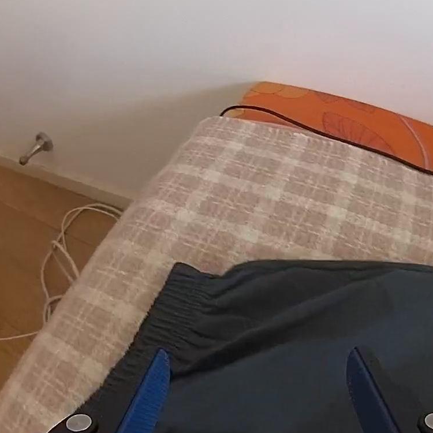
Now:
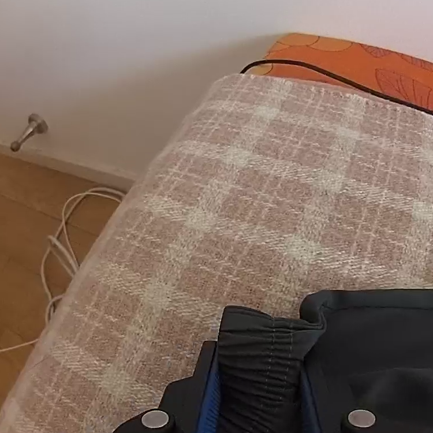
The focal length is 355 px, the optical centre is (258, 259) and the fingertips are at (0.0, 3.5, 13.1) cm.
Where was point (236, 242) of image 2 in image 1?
[208, 229]
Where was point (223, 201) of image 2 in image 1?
[201, 204]
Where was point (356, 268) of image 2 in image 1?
[284, 246]
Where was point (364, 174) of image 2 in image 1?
[296, 189]
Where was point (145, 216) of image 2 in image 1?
[149, 212]
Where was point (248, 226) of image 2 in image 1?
[216, 220]
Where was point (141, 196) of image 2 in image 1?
[145, 199]
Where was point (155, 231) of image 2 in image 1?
[155, 221]
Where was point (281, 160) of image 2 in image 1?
[241, 179]
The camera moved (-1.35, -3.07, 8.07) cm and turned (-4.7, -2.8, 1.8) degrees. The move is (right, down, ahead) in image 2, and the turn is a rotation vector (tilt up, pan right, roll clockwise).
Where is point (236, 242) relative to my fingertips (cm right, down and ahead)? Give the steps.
In image 1: (208, 229)
Lens distortion: small
With the camera's turn undone = (208, 229) rotated by (4.7, 2.8, -1.8) degrees = (224, 201)
Disparity in y = 201 - 242 = -41 px
Pixels from centre = 201 - 259 = -58 px
Depth = (focal length · move down - pixels from centre · move ahead) / disparity = (355 · (-3.07) - (-58) · 8.07) / (-41) = (-1089.85 - (-468.06)) / (-41) = -621.79 / (-41) = 15.2 cm
Right of the camera = (x - centre x) · depth / focal length = (236 - 258) · 15.2 / 355 = -0.9 cm
Down from the camera = (y - centre y) · depth / focal length = (242 - 259) · 15.2 / 355 = -0.7 cm
From the fingertips = (right, down, depth) - fingertips = (-0.9, -0.7, 15.2) - (0.0, 3.5, 13.1) = (-0.9, -4.2, 2.1) cm
Between the fingers? no
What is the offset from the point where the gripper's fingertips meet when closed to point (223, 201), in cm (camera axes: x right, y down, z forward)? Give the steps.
In image 1: (201, 204)
Lens distortion: small
With the camera's turn undone = (201, 204) rotated by (4.7, 2.8, -1.8) degrees = (216, 176)
Disparity in y = 176 - 201 = -25 px
Pixels from centre = 176 - 259 = -83 px
Depth = (focal length · move down - pixels from centre · move ahead) / disparity = (355 · (-3.07) - (-83) · 8.07) / (-25) = (-1089.85 - (-669.81)) / (-25) = -420.04 / (-25) = 16.8 cm
Right of the camera = (x - centre x) · depth / focal length = (223 - 258) · 16.8 / 355 = -1.7 cm
Down from the camera = (y - centre y) · depth / focal length = (201 - 259) · 16.8 / 355 = -2.7 cm
From the fingertips = (right, down, depth) - fingertips = (-1.7, -2.7, 16.8) - (0.0, 3.5, 13.1) = (-1.7, -6.2, 3.7) cm
Between the fingers? no
